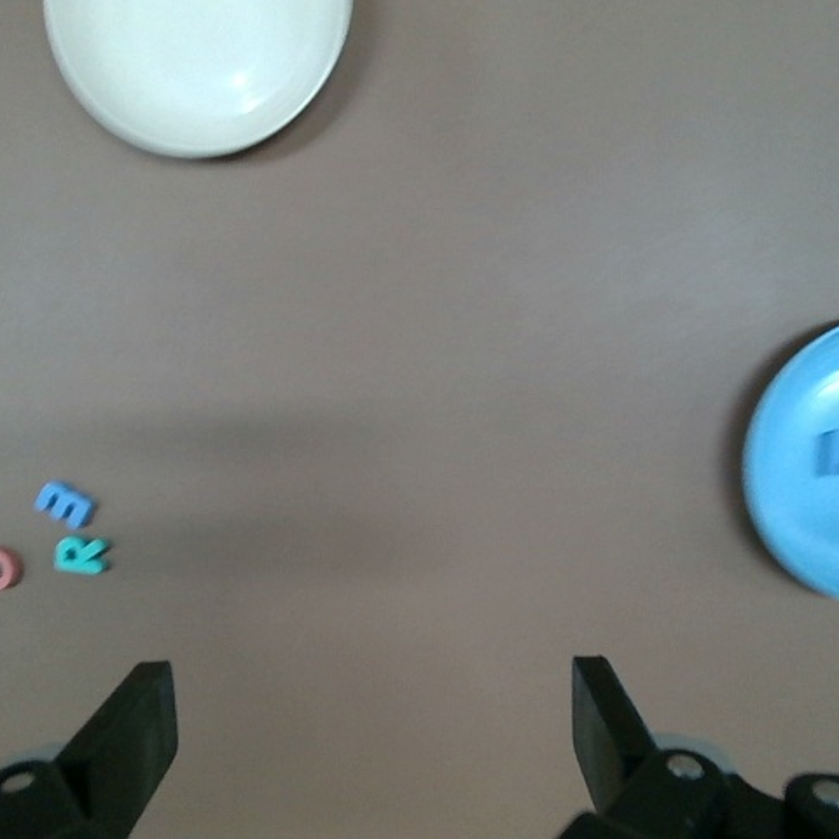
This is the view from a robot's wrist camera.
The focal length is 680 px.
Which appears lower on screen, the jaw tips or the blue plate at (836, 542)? the jaw tips
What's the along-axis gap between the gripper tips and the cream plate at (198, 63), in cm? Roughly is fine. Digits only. 32
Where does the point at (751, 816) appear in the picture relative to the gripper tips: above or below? below
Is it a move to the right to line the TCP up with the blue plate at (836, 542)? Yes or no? yes
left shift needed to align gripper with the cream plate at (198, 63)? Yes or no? yes
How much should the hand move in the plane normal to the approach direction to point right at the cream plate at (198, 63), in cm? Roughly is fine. left 14 / up 27
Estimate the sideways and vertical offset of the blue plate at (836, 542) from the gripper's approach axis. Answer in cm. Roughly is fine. right 30 / down 6
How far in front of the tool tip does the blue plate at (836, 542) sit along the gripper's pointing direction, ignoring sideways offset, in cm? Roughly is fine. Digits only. 29
